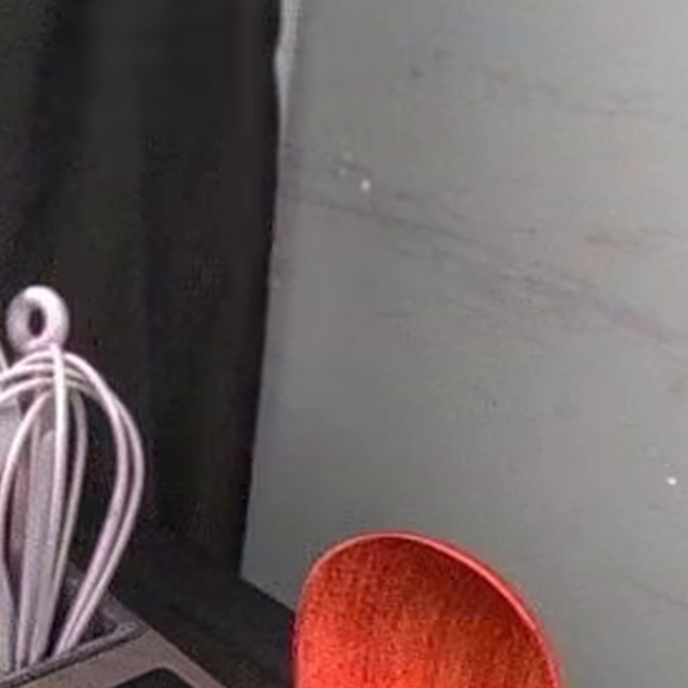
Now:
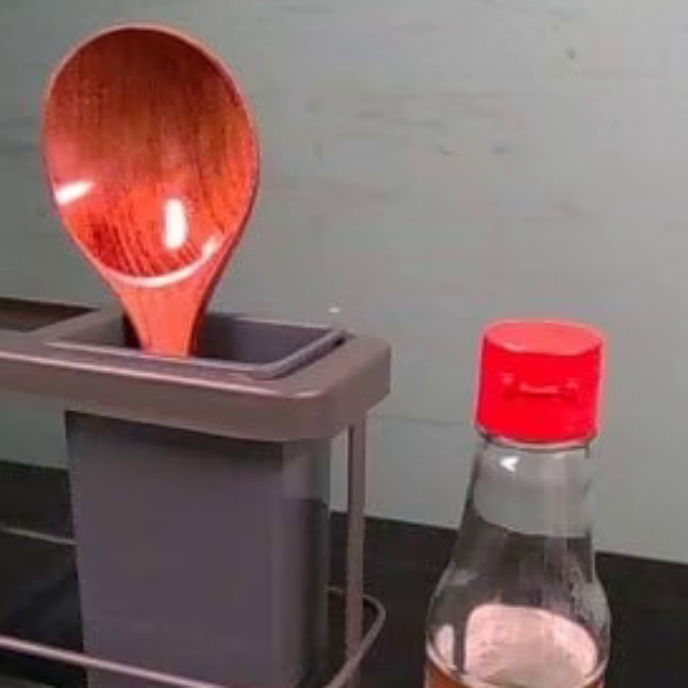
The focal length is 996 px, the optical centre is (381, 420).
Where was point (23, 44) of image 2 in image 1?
[419, 117]
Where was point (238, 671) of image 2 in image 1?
out of view
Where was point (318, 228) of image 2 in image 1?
[678, 389]
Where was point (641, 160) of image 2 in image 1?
out of view
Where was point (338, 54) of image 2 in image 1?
out of view
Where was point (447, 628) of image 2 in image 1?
out of view
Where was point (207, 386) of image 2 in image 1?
out of view
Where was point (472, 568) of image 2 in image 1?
out of view
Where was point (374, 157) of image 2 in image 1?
out of view
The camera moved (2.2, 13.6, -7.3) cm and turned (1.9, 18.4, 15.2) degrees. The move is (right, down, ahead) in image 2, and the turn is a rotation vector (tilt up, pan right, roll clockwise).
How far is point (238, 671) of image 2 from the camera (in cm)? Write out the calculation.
Match in image 1: out of view, so can't triangulate
Depth ~ 25.3 cm
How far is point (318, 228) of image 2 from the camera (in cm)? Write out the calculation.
Match in image 1: (678, 389)
Lens distortion: small
With the camera's turn undone = (678, 389) rotated by (-1.9, -18.4, -15.2) degrees = (340, 390)
Disparity in y = 390 - 228 = 162 px
Pixels from centre = 390 - 420 = -30 px
Depth = (focal length * move down - pixels from centre * move ahead) / disparity = (996 * 13.6 - (-30) * (-7.3)) / 162 = (13545.6 - 219) / 162 = 13326.6 / 162 = 82.3 cm
